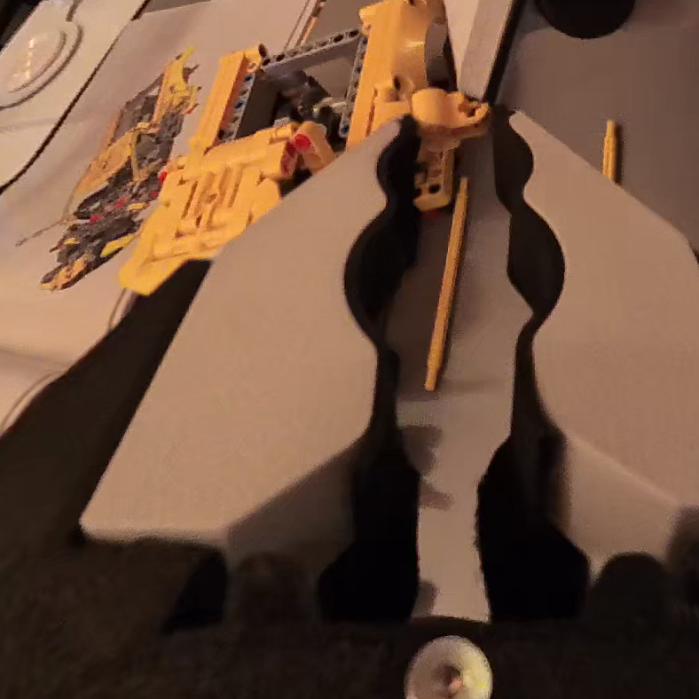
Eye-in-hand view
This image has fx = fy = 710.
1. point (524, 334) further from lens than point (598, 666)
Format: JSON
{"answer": true}
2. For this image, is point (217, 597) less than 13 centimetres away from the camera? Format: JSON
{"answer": true}
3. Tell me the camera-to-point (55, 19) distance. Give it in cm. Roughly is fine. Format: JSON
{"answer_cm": 59}
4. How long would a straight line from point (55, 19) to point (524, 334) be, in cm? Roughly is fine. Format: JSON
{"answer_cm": 54}
